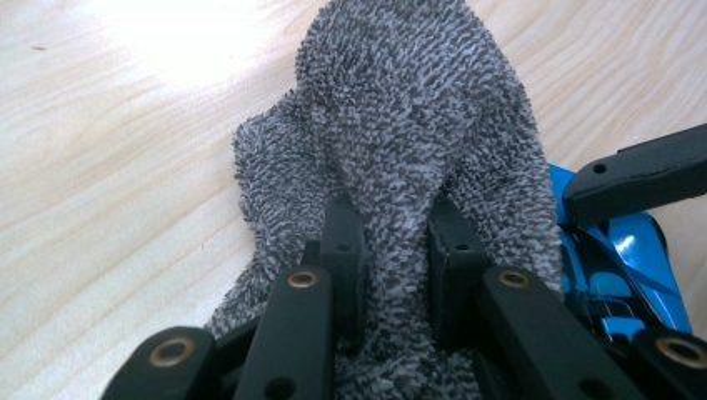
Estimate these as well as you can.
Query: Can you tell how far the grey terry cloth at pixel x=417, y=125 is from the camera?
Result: 3.0 inches
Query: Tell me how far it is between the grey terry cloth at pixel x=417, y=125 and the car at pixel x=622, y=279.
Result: 3.2 inches
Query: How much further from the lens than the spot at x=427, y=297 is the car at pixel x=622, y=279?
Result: 1.0 inches
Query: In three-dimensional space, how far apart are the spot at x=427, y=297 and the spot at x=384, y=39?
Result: 2.3 inches
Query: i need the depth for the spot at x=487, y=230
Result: 3.3 inches
